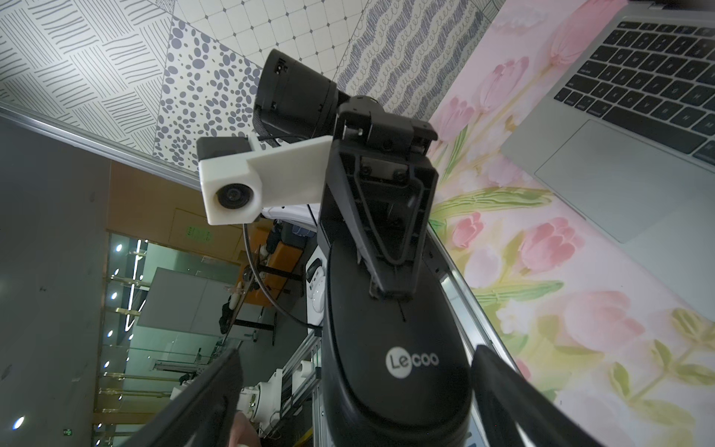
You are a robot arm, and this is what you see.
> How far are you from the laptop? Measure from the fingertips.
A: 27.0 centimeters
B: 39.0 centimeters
B
